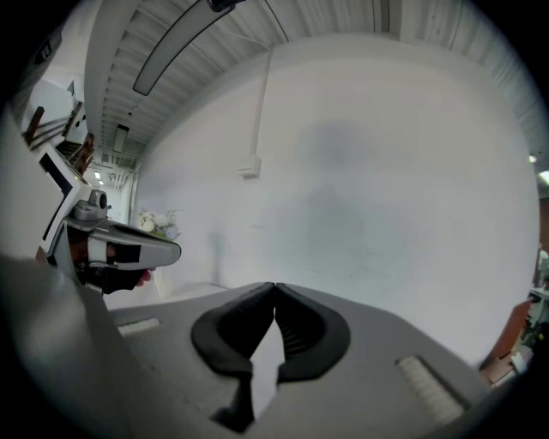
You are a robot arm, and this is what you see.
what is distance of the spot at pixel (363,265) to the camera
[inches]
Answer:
The spot at pixel (363,265) sits about 14.4 in away.
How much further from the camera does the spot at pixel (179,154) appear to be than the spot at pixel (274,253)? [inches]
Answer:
About 16.5 in further away.
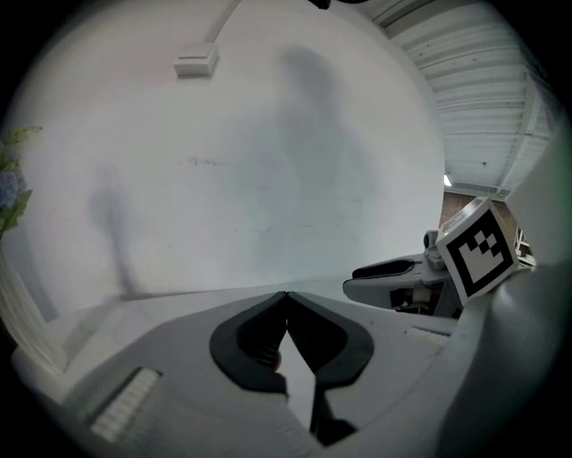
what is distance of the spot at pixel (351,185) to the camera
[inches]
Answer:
The spot at pixel (351,185) sits about 15.3 in away.
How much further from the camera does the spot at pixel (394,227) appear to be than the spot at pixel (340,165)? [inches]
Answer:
About 6.8 in further away.
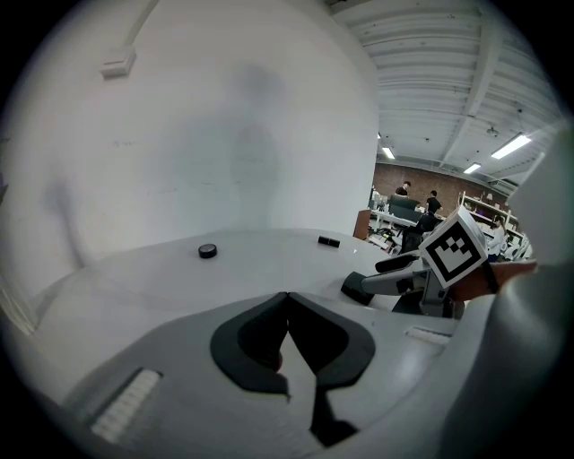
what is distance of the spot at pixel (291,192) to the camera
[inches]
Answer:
The spot at pixel (291,192) sits about 25.2 in away.
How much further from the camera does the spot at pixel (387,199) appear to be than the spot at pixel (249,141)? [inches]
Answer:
About 100.8 in further away.
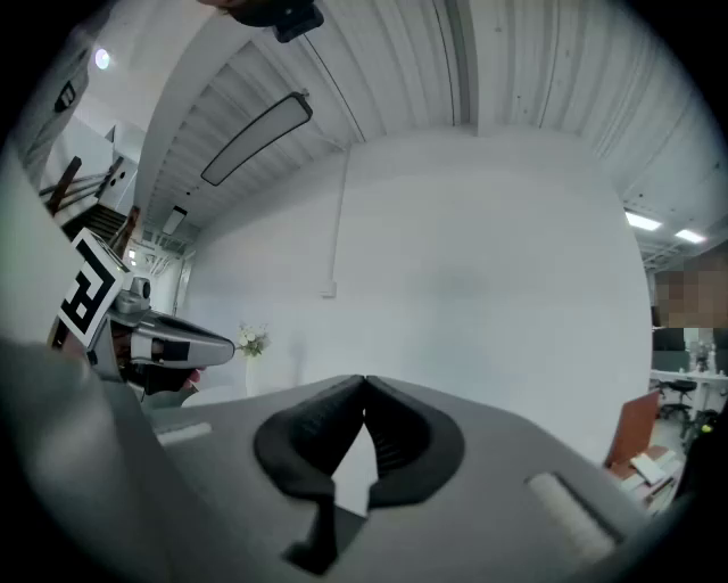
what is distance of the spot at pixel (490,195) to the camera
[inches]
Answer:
The spot at pixel (490,195) sits about 28.3 in away.
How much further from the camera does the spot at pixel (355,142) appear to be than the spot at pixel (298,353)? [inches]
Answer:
About 9.9 in further away.
